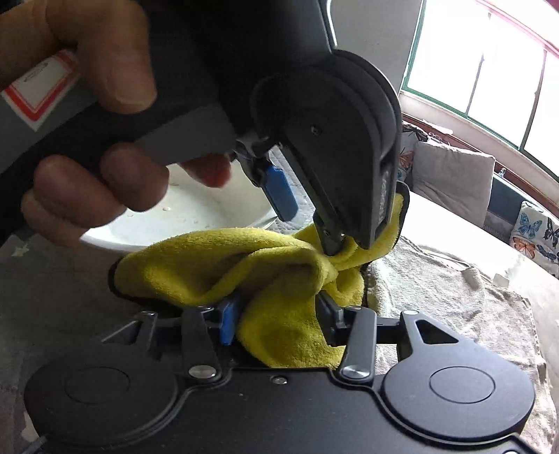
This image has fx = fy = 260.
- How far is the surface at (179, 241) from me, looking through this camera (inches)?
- It's roughly 5.3 in from the lens.
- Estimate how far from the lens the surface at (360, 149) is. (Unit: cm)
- Around 7.5 cm.
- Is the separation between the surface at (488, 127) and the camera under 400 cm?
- Yes.
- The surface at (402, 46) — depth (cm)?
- 133.7 cm, roughly.
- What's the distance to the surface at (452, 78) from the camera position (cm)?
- Close to 171.9 cm.
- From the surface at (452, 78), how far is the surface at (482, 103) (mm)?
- Around 376 mm, point to point.
